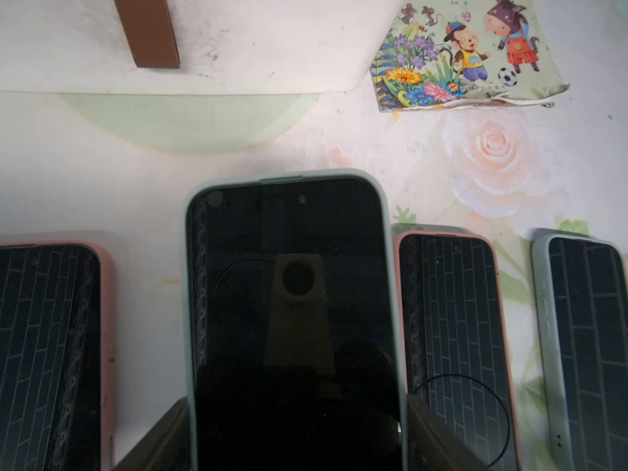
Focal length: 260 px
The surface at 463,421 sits 15.2 cm from the camera.
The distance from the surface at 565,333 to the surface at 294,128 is 22.2 cm.
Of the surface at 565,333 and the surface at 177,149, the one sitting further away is the surface at 565,333.
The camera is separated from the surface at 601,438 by 17.6 cm.
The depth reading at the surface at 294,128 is 17.6 cm.
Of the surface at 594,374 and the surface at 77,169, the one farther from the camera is the surface at 594,374.
